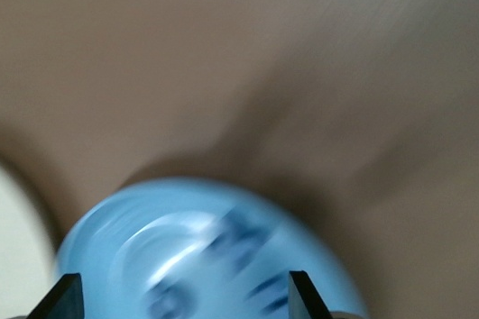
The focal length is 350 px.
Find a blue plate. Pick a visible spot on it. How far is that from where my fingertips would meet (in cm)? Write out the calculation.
Where the fingertips would meet: at (186, 276), depth: about 16.4 cm
Blue plate: at (184, 260), depth: about 23.0 cm
Ahead = object depth - fingertip depth = 23.0 - 16.4 = 6.6 cm
Right of the fingertips: about -0.6 cm
Down from the fingertips: about 1.4 cm
Straight-line distance = sqrt(ahead^2 + right^2 + down^2) = sqrt(6.6^2 + (-0.6)^2 + 1.4^2) = 6.8 cm
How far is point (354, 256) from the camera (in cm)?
19.6
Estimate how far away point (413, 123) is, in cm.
17.2
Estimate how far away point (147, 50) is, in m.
0.211
